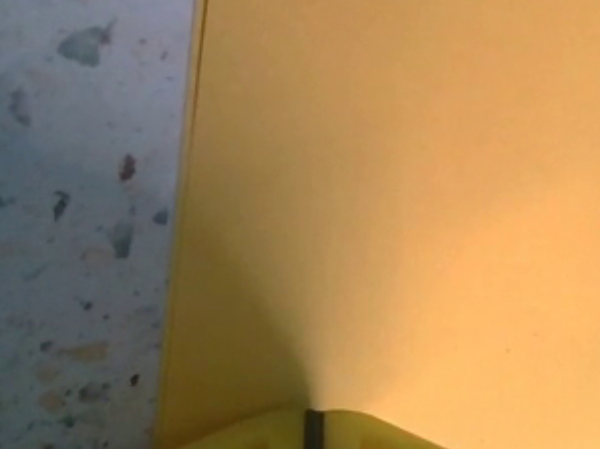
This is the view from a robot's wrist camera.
Measured from the camera, the spot at x=520, y=260 is eleven centimetres away.
Measured point to point, the paper located at x=466, y=45 and the spot at x=89, y=395 are six centimetres apart.
The camera is separated from the paper located at x=466, y=45 by nine centimetres.
